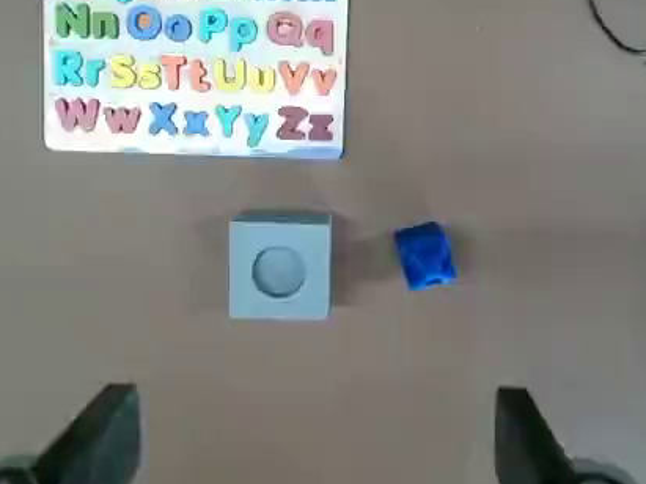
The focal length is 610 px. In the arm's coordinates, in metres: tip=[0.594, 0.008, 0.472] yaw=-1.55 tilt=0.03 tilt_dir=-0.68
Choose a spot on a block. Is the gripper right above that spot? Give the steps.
Block: at (278, 249)
Where the gripper would land: (343, 201)
Error right in the image ≈ -0.058 m
Error up in the image ≈ -0.036 m
Image right, in the arm's axes = (cos(yaw), sin(yaw)) = (cos(-1.55), sin(-1.55)) = (0.021, -1.000)
Image up, in the arm's axes = (-sin(yaw), cos(yaw)) = (1.000, 0.021)
Move = error right · image right + error up · image up = -0.058 · (0.021, -1.000) + (-0.036) · (1.000, 0.021) = (-0.037, 0.057) m
Target = tip + move = (0.594, 0.008) + (-0.037, 0.057) = (0.557, 0.065) m
Distance to move = √((-0.037)² + 0.057²) = 0.068 m
Lined up (within 0.02 m)? 0.068 ≥ 0.02, so no
